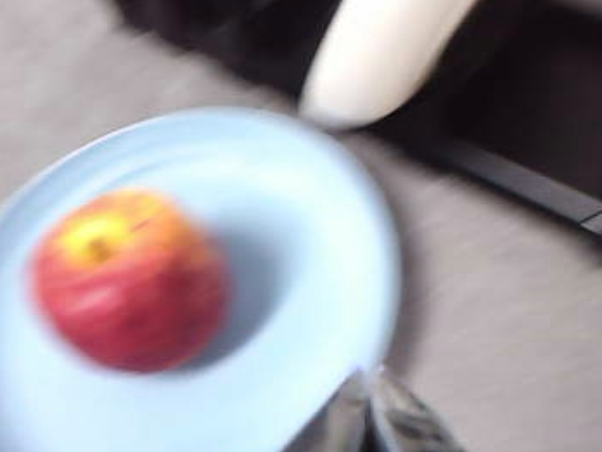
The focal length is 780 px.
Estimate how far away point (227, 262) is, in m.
0.36
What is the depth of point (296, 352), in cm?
33.4
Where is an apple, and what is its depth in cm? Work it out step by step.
Position in the image: (130, 276)
Endpoints: (64, 216), (200, 352)
Size in the image = √((200 - 64)² + (352 - 216)²) = 192 px
True size ≈ 7.6 cm
Distance from the camera = focal length × true size / size in the image = 780 × 7.6 / 192 = 30.9 cm
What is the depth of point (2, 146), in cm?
42.3
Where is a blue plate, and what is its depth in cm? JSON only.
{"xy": [270, 265], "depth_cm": 35.9}
